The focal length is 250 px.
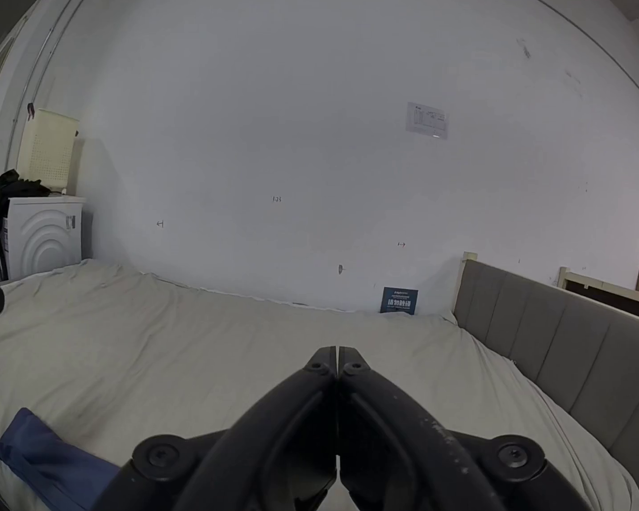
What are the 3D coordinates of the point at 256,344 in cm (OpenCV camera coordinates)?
(-19.2, 26.7, 72.5)

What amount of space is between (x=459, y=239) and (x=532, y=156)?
734 mm

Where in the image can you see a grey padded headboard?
(587, 353)

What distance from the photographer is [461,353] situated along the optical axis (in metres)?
0.725

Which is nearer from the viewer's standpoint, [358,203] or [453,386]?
[453,386]

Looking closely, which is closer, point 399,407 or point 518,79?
point 399,407

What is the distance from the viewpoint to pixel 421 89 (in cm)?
102.9

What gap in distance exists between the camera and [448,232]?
3.727 feet

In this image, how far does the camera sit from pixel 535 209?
1.088m

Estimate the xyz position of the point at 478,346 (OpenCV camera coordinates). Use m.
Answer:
(0.551, 0.333, 0.745)

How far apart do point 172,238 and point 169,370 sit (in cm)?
87.7

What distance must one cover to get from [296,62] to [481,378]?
1.521m

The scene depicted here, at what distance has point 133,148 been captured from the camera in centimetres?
113.1

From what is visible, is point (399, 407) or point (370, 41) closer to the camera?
point (399, 407)

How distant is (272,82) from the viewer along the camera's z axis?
1.055m

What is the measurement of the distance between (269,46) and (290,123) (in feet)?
1.627

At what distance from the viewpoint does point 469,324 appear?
0.899 m

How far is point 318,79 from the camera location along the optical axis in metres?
1.045
